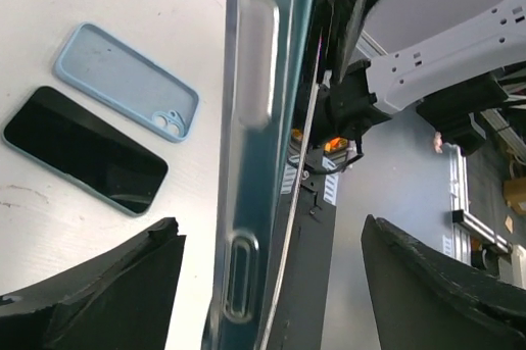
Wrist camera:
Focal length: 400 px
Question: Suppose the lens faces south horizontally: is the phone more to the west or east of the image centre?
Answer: east

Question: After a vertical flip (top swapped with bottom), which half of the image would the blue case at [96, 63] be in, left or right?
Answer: left

